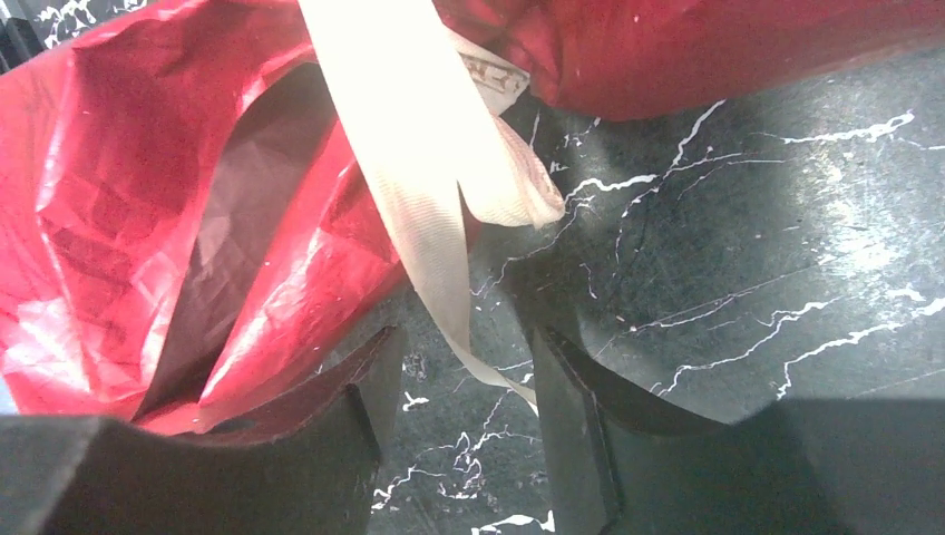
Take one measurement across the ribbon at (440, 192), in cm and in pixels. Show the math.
Physical span ~ 4.0 cm
Edge pixels: (381, 215), (536, 157)
Span in the image = sqrt((536 - 381)**2 + (215 - 157)**2) = 165 px
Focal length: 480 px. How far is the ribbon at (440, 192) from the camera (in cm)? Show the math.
Depth = focal length * physical span / span in the image = 480 * 4.0 / 165 = 11.6 cm
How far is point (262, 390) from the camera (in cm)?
13.1
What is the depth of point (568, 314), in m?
0.17
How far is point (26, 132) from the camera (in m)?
0.13
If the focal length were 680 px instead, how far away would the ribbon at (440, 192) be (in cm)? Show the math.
Depth = focal length * physical span / span in the image = 680 * 4.0 / 165 = 16.5 cm
